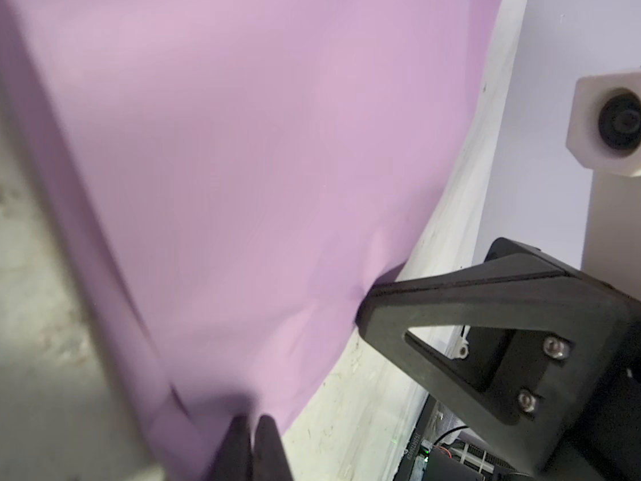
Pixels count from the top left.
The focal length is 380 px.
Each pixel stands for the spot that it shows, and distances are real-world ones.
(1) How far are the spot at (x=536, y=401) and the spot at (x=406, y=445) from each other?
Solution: 28.1 centimeters
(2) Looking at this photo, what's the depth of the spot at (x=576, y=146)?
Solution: 16.3 centimeters
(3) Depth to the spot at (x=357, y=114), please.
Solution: 7.8 centimeters
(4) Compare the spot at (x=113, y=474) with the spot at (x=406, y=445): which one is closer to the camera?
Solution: the spot at (x=113, y=474)
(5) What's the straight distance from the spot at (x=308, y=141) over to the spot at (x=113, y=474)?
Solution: 6.4 centimeters
